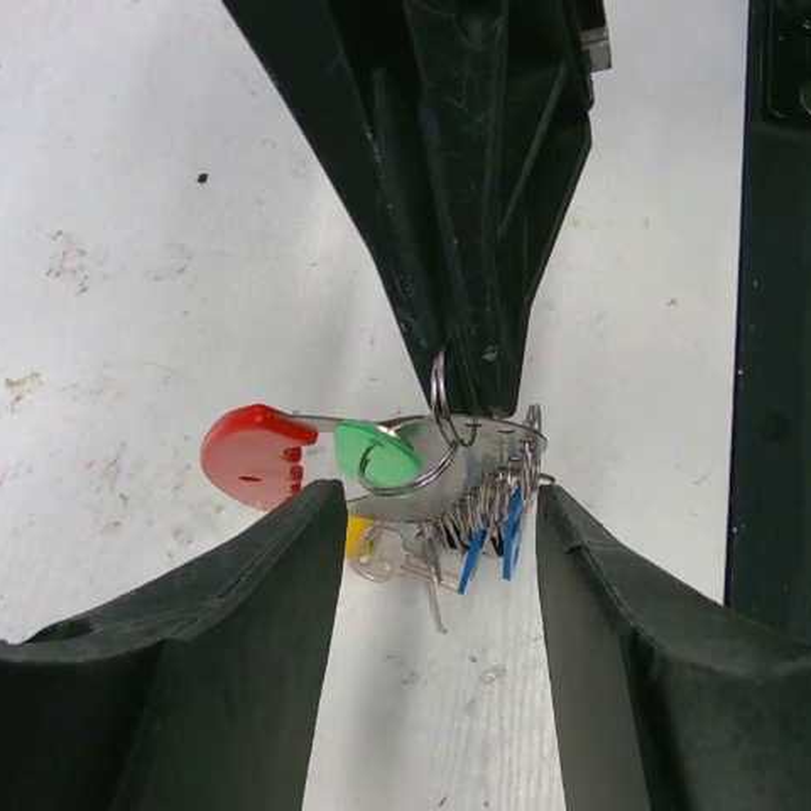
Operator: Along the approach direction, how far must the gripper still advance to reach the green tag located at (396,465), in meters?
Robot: 0.016 meters forward.
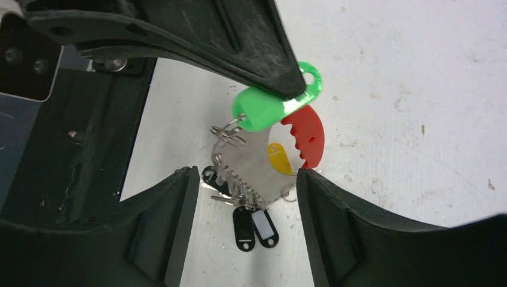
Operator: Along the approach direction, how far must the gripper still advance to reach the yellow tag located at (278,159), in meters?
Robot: 0.096 meters forward.
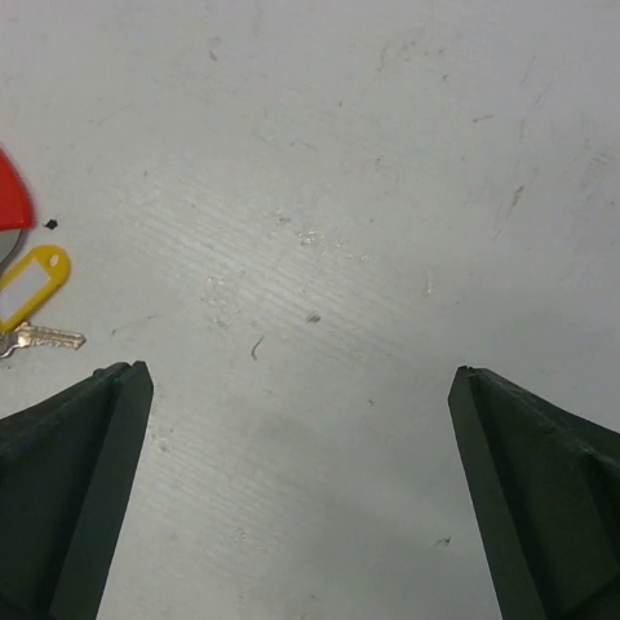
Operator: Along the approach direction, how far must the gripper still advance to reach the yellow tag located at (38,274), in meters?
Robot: 0.098 meters forward.
